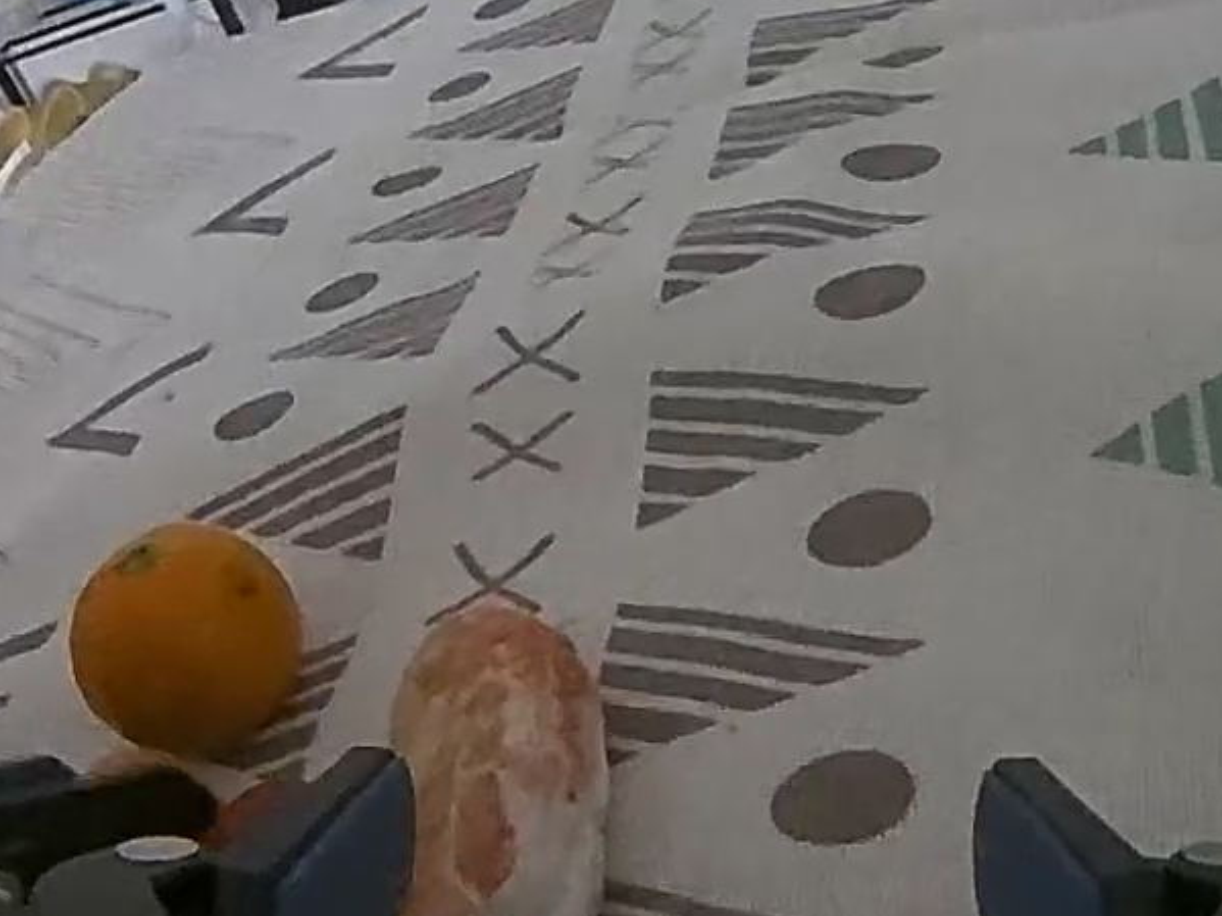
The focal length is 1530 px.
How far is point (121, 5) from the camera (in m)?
1.68
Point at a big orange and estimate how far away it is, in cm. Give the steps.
Location: (186, 631)
Endpoints: (116, 552), (256, 730)
Span in pixels = √((256 - 116)² + (730 - 552)²) = 226 px
True span ≈ 3.6 cm
Distance = focal length × true span / span in pixels = 1530 × 3.6 / 226 = 24.4 cm
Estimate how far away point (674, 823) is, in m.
0.20
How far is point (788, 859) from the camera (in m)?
0.19
